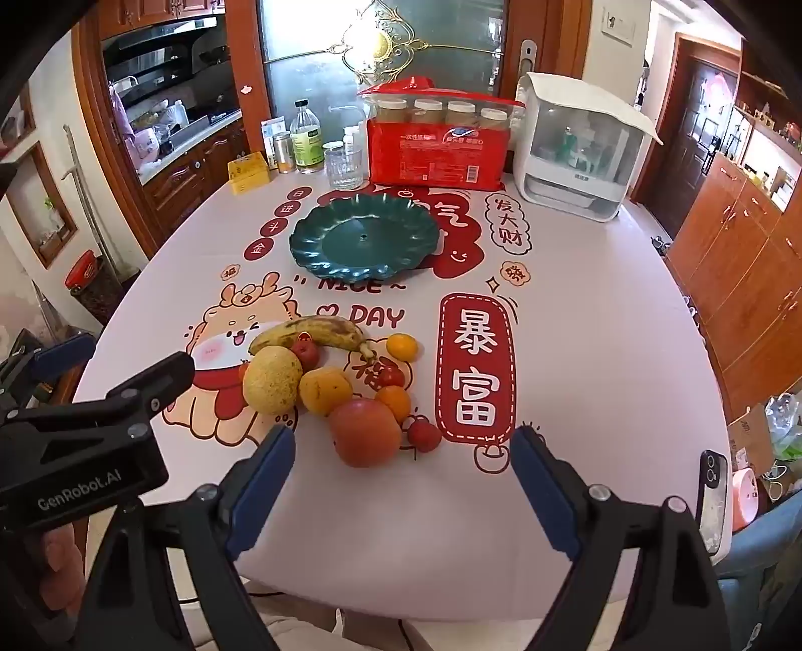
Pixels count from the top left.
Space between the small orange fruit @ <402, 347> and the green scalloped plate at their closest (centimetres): 10.5
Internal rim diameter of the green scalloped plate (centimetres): 21.3
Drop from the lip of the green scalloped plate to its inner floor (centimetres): 1.7
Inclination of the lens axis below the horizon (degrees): 53
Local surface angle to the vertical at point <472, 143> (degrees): 0
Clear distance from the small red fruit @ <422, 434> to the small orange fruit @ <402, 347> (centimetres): 7.5
